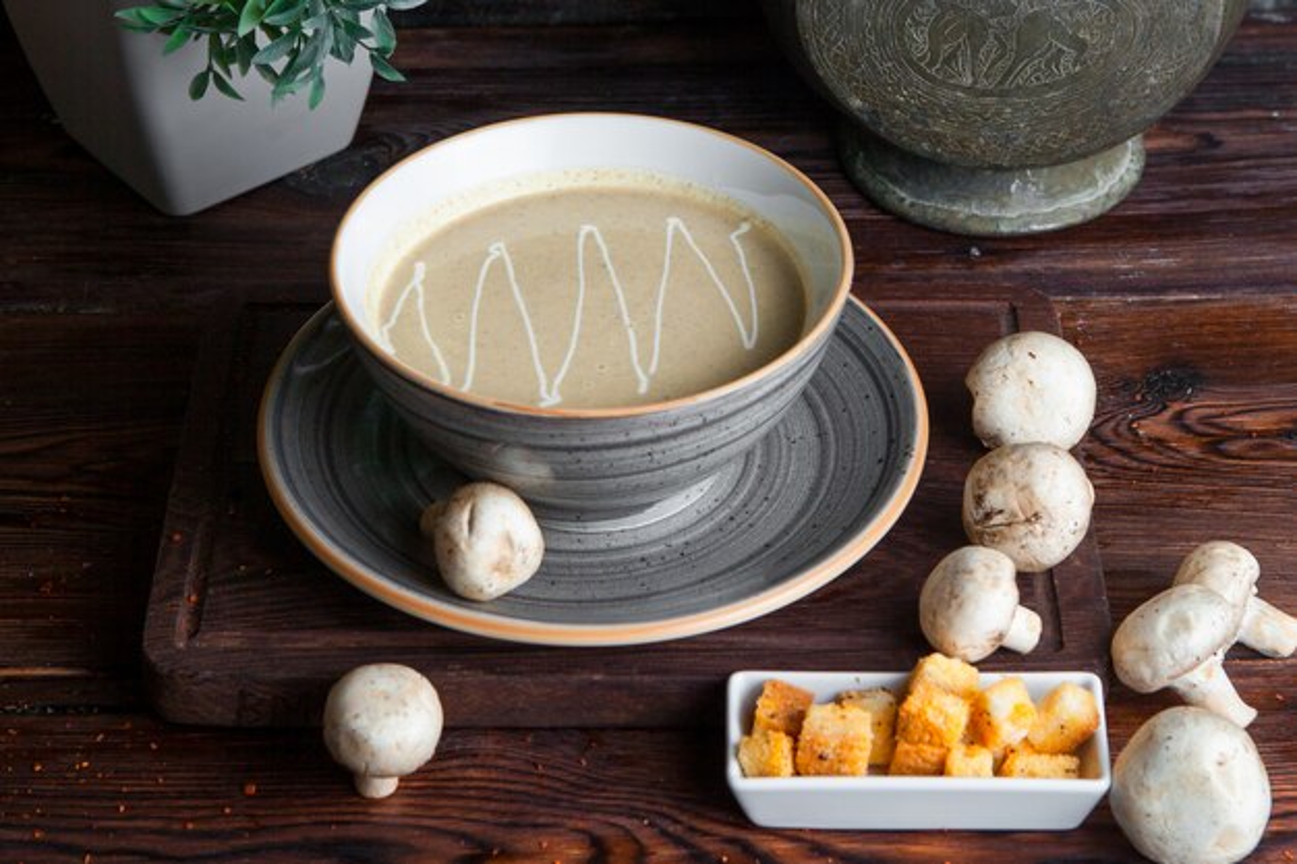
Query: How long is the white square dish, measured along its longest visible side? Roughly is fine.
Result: 11 cm.
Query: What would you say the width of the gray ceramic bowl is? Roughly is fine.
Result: 15 cm.
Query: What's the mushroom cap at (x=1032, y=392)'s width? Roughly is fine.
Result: 4 cm.
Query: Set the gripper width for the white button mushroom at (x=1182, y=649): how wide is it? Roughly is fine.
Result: 4 cm.
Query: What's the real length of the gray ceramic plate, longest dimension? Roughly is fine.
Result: 20 cm.
